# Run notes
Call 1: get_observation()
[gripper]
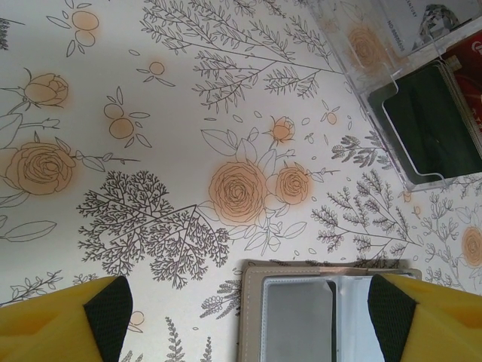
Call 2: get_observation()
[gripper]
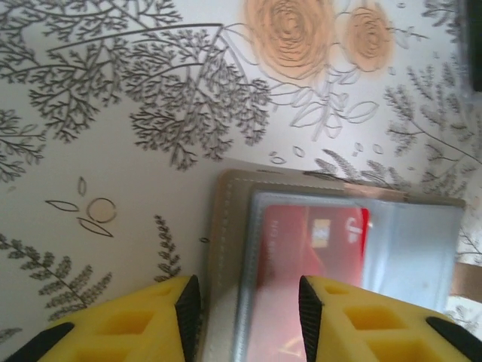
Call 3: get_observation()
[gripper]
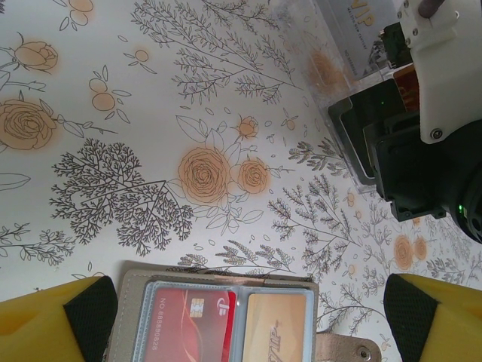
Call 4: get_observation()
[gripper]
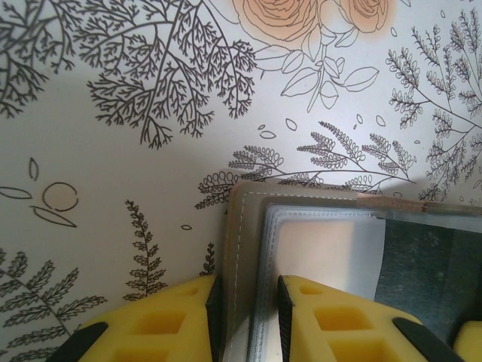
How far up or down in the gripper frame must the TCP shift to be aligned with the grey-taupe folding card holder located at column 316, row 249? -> up by 5 mm
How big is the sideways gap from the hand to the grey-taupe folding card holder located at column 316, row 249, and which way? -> right by 24 mm
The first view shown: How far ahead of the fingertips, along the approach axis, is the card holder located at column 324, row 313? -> around 68 mm
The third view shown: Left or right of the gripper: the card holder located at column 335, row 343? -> right
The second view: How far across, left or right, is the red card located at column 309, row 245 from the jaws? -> right by 22 mm
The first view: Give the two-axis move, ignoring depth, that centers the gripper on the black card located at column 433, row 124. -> right by 136 mm / up by 16 mm
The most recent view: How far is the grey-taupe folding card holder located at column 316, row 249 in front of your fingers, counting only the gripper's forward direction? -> around 14 mm
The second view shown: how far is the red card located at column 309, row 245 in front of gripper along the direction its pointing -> around 18 mm
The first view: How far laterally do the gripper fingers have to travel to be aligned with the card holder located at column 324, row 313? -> right by 52 mm
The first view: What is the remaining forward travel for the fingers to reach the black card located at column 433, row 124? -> around 140 mm
